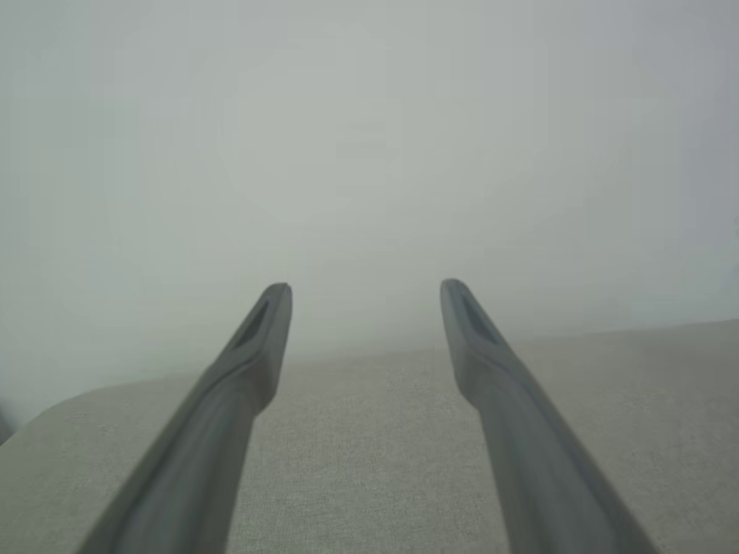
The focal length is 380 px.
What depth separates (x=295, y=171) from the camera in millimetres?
550

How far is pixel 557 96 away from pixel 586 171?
129mm

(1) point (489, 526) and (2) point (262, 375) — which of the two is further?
(1) point (489, 526)

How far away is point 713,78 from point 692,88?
41 millimetres

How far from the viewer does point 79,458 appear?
1.135 ft

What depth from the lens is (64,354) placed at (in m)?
0.624

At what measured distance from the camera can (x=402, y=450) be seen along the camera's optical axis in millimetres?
325

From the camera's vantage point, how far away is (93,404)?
0.434 metres

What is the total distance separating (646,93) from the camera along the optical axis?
552mm

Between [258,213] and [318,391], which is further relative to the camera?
[258,213]

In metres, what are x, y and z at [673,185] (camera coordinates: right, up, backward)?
(0.522, 0.157, -0.611)

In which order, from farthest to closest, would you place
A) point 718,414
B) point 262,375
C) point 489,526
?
1. point 718,414
2. point 489,526
3. point 262,375

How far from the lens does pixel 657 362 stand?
42.0cm

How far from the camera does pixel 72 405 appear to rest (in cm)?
44.4

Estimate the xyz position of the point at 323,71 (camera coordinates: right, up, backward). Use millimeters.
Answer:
(-62, 281, -508)

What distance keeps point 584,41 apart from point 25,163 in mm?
815

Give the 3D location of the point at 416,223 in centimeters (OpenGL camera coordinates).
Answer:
(7.5, 8.5, -59.2)

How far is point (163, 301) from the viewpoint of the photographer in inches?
23.80

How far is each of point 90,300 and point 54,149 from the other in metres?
0.226

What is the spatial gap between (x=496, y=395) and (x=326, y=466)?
11.15 inches

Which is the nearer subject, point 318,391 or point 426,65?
point 318,391

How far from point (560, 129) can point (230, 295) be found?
57.7 cm

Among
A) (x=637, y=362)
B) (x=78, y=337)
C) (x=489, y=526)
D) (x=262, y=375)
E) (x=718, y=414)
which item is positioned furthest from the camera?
(x=78, y=337)
